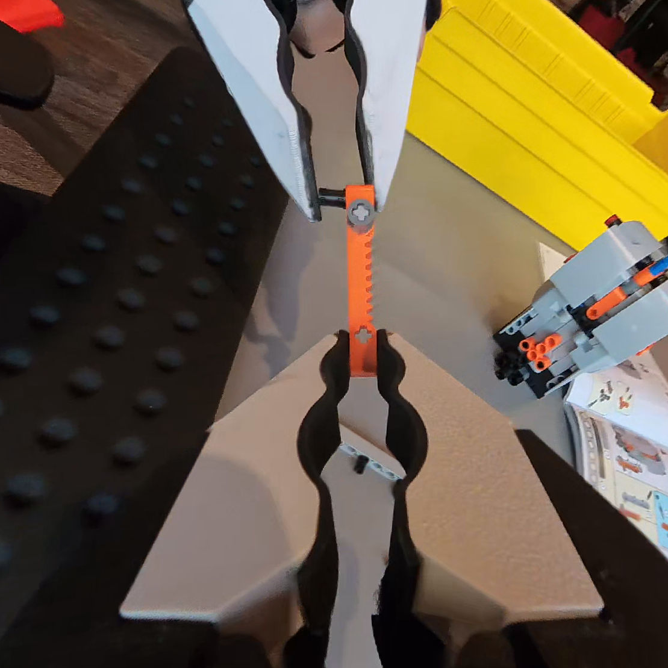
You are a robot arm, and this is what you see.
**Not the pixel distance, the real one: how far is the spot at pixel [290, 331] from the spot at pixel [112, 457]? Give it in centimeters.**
The distance is about 11.8 centimeters.

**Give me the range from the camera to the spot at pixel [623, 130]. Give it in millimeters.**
Approximately 569 millimeters.

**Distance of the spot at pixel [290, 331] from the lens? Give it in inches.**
It's 10.7 inches away.

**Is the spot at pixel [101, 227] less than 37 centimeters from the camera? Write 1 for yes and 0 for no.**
1

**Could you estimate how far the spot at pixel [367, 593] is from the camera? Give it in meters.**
That's 0.206 meters.

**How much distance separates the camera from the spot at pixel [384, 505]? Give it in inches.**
I'd say 9.2 inches.

